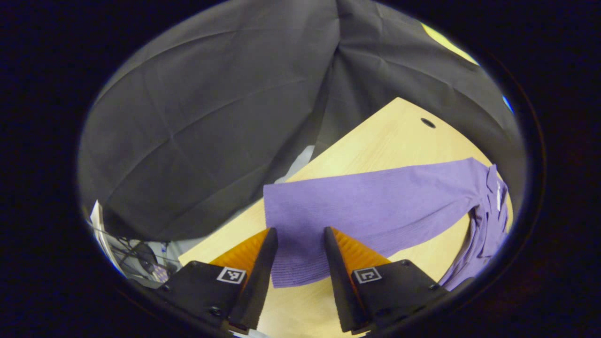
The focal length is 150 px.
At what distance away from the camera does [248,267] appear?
75 mm

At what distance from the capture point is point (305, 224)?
16.1cm

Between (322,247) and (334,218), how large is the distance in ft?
0.135

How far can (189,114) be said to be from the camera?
14.41 inches

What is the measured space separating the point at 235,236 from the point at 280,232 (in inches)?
2.40

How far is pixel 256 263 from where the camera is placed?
3.23 inches

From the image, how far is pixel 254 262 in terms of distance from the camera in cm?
8.3

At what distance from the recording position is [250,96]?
48.8 centimetres

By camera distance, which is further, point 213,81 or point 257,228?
point 213,81

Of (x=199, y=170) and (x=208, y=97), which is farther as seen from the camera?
(x=199, y=170)

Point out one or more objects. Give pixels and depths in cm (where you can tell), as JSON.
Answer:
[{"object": "purple sweater", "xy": [375, 201], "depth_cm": 17.6}, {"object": "wooden table", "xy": [398, 136]}]

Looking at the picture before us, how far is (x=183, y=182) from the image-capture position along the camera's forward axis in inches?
19.11

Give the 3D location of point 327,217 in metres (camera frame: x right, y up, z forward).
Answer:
(0.030, -0.057, 0.166)

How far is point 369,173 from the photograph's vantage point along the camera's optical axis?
20.2 centimetres

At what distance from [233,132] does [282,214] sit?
1.688 feet

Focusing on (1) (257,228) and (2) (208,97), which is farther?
(2) (208,97)

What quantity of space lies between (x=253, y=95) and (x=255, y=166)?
0.397 meters

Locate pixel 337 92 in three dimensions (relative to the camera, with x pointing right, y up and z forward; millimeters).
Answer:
(219, 561, 767)
